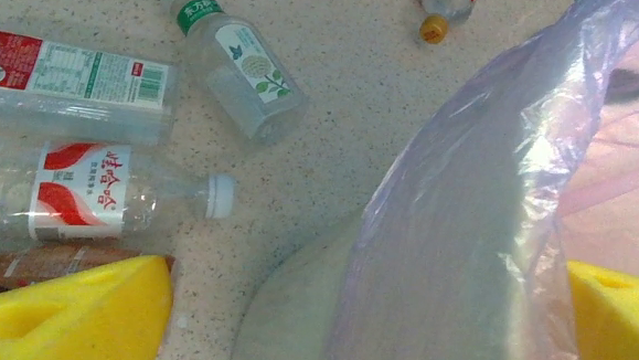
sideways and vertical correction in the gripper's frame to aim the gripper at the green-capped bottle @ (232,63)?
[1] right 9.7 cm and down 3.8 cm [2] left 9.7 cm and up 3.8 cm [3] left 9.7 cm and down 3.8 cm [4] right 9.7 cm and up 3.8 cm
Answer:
3
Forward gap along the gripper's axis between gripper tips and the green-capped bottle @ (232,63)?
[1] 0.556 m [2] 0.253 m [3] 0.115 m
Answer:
2
